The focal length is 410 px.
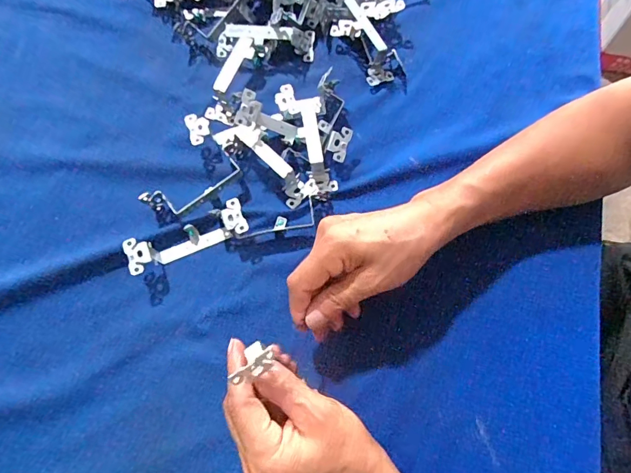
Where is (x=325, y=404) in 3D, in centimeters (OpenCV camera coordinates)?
(0.8, 11.5, 28.1)

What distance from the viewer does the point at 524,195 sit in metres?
0.340

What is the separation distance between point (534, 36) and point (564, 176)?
0.204m

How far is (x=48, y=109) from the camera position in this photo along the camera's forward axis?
0.449 m

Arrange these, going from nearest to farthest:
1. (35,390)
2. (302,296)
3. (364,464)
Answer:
(364,464)
(302,296)
(35,390)

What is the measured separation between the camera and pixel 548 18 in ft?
1.451

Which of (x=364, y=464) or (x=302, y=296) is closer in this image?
(x=364, y=464)

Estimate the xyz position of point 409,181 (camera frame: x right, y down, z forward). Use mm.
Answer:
(94, -55, 400)

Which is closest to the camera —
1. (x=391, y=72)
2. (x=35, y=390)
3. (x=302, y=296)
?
(x=302, y=296)

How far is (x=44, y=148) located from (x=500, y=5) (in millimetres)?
516

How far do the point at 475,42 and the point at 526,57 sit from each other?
0.192 feet

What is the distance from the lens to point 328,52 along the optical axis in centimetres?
44.5

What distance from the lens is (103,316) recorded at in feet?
1.262

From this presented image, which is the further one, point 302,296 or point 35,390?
point 35,390

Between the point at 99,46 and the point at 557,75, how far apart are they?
1.634 ft

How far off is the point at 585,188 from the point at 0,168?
553mm

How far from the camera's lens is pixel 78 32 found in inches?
18.83

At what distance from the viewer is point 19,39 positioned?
47.8 cm

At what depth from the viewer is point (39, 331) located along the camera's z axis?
1.261 feet

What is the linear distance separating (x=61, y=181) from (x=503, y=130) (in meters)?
0.442

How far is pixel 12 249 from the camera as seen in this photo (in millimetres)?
405

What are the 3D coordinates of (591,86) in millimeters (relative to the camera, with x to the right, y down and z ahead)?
(290, -158, 404)
